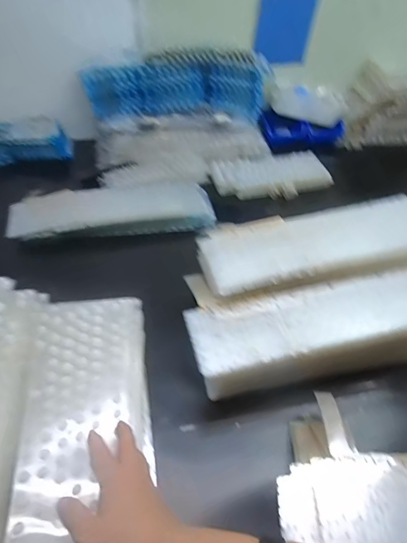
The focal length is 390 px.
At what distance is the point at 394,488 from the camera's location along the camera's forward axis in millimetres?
480

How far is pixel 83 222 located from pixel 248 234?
39.5 cm

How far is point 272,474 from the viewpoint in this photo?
0.564 metres

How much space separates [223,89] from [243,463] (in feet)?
2.832

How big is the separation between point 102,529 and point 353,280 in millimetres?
522

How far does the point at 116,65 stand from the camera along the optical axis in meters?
0.917

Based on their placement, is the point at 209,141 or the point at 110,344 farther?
the point at 209,141

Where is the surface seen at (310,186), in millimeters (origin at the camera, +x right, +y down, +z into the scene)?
(279, -222, 1021)

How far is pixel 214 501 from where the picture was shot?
0.528 metres

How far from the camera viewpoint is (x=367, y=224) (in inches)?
28.90

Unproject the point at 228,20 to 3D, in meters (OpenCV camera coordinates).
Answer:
(0.070, -0.692, 1.077)

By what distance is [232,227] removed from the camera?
0.673 metres

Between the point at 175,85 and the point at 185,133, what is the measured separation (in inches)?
4.80

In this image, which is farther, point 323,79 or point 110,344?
point 323,79

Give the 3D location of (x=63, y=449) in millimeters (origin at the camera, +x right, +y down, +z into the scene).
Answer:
(-161, 205, 451)

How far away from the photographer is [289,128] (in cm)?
117.3

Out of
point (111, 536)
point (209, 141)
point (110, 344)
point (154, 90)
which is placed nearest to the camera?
point (111, 536)

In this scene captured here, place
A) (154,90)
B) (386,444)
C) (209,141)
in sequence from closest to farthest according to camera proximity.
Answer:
(386,444)
(154,90)
(209,141)

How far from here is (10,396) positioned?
18.94 inches

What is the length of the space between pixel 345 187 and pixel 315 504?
2.874 ft

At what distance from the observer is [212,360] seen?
552 millimetres

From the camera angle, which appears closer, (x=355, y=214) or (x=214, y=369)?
(x=214, y=369)

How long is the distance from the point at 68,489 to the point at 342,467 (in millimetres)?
333
